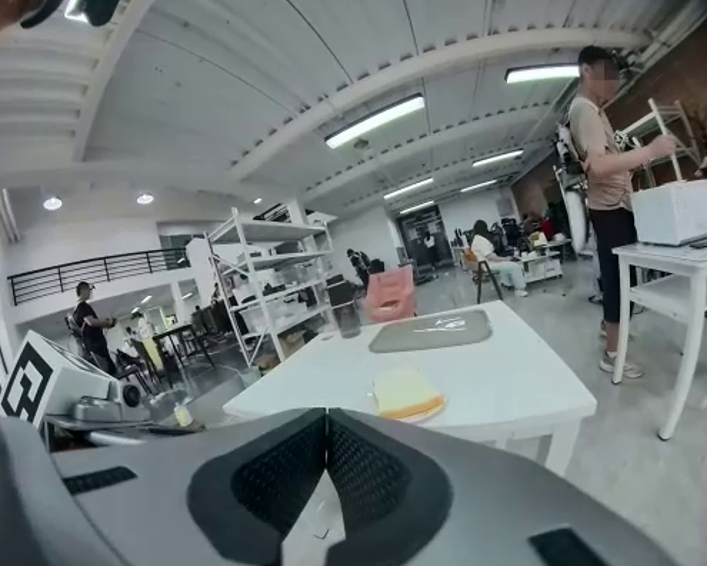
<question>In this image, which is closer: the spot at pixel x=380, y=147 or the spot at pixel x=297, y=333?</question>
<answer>The spot at pixel x=297, y=333 is in front.</answer>
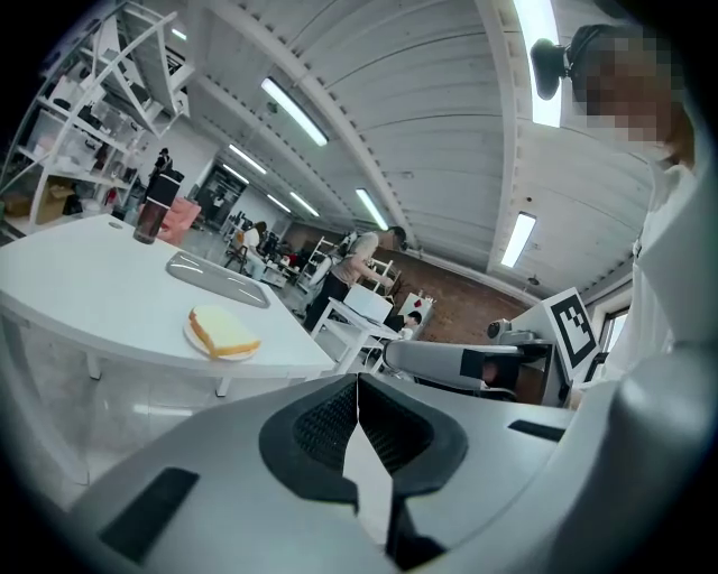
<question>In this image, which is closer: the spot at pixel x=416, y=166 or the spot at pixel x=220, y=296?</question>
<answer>The spot at pixel x=220, y=296 is in front.</answer>
